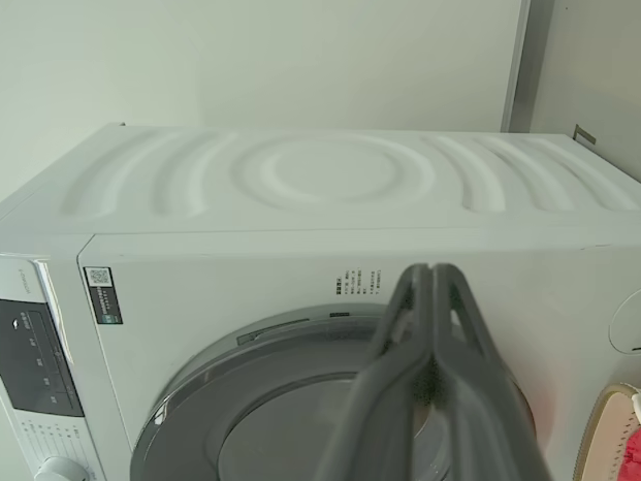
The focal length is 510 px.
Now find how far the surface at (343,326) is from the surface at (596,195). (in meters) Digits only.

0.326

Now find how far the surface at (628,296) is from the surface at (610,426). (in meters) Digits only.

0.185

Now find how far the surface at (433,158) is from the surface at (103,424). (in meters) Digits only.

0.461

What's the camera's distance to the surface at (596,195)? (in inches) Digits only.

21.2

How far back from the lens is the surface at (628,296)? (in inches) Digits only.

19.9

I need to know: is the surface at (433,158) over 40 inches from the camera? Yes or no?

No.

